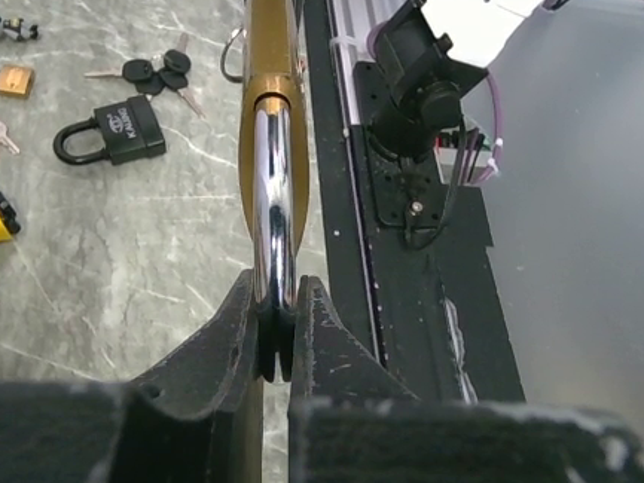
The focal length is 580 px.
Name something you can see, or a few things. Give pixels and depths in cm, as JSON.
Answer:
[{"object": "shackle", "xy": [271, 201], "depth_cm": 11.8}]

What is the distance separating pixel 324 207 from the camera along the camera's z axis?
0.53 metres

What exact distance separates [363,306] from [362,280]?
0.03 m

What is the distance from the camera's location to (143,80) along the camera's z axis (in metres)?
0.54

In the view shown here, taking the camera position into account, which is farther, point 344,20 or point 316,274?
point 344,20

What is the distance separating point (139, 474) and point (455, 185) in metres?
0.54

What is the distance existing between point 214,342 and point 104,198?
423mm

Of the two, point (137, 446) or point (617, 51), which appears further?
point (617, 51)

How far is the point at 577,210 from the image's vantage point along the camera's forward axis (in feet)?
1.96

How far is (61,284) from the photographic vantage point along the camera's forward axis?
442 millimetres

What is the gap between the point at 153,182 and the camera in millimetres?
501

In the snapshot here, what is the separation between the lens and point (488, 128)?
622 mm

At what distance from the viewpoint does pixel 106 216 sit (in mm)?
476

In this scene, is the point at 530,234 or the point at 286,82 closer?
the point at 286,82

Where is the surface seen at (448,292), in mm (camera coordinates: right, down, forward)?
(110, 44, 514)

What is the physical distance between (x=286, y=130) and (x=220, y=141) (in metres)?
0.43

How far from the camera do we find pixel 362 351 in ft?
0.31

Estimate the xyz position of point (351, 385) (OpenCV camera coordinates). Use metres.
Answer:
(0.004, 0.020, 0.080)
